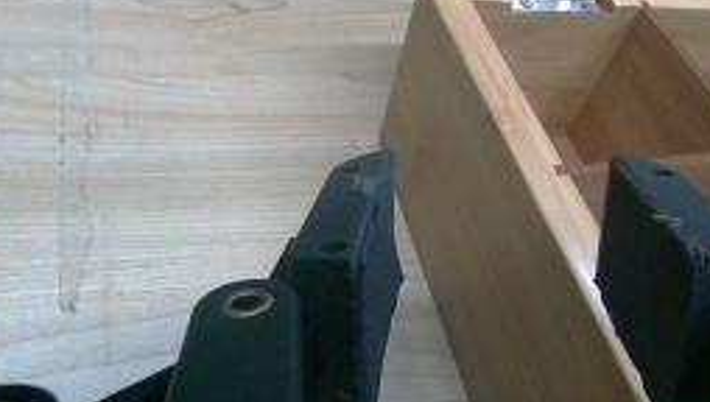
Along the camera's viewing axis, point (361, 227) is 8.1 cm out.
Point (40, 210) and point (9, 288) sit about 2.7 cm from each other.
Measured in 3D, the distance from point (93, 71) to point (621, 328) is 21.3 cm.
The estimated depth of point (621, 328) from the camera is 8.9 cm.
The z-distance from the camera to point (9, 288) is 18.3 cm.
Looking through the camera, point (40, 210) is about 20.0 cm away.
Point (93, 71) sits 23.9 cm from the camera.
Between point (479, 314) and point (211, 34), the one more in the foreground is point (479, 314).
